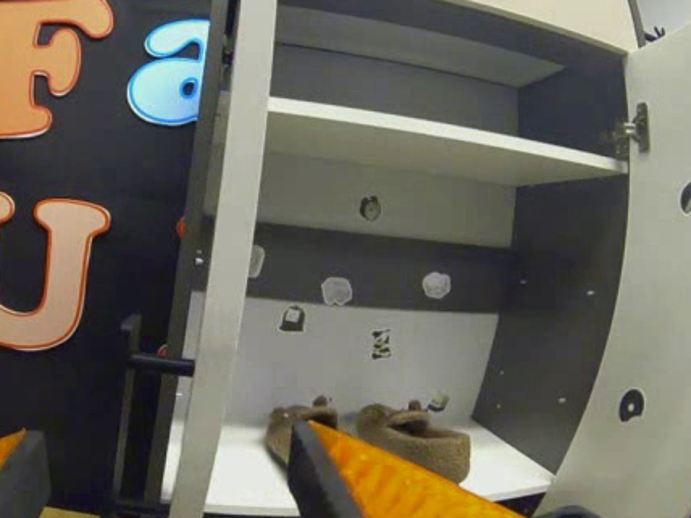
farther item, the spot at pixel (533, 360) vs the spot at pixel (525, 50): The spot at pixel (533, 360).
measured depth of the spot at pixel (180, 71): 75.0 cm.
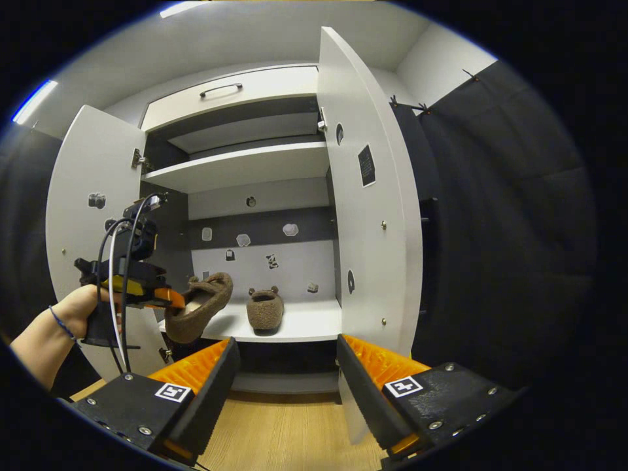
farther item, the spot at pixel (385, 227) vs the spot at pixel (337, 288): The spot at pixel (337, 288).
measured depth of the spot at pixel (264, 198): 68.3 cm.
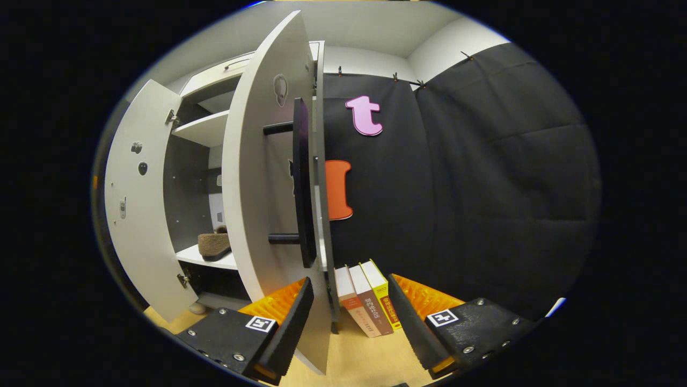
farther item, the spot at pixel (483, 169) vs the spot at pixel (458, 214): The spot at pixel (458, 214).
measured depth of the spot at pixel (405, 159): 82.0 cm.
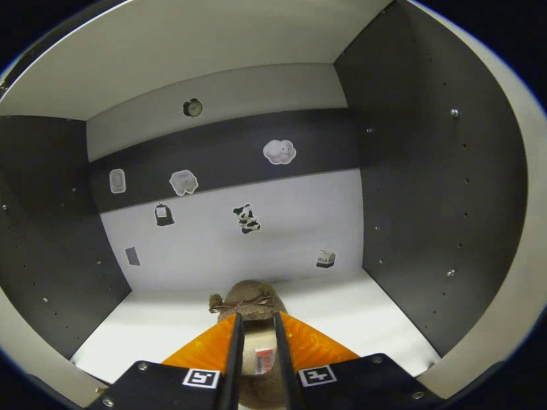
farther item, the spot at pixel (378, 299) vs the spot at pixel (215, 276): The spot at pixel (215, 276).
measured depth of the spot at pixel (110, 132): 29.2 cm.
